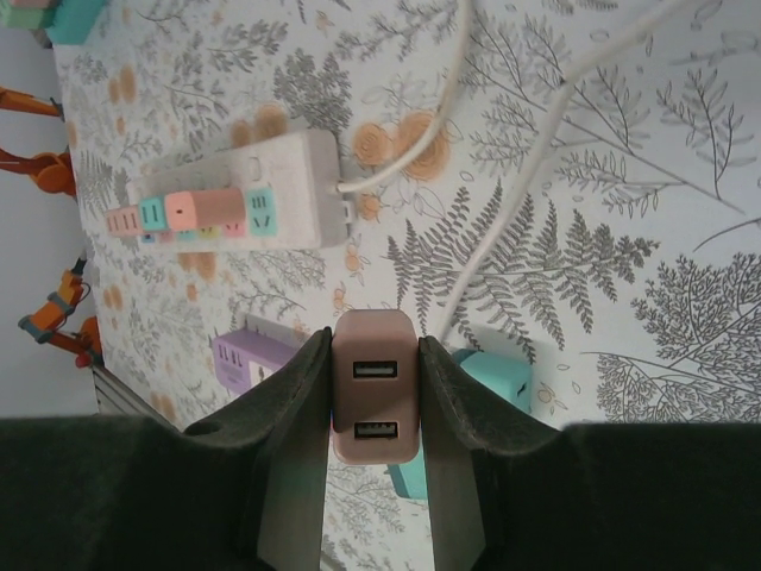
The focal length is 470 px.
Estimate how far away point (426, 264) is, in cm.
29.3
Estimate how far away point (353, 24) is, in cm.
29.2
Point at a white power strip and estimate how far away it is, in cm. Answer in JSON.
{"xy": [287, 175], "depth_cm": 31.6}
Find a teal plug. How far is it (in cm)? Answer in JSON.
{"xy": [503, 375], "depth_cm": 24.6}
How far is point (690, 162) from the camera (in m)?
0.19
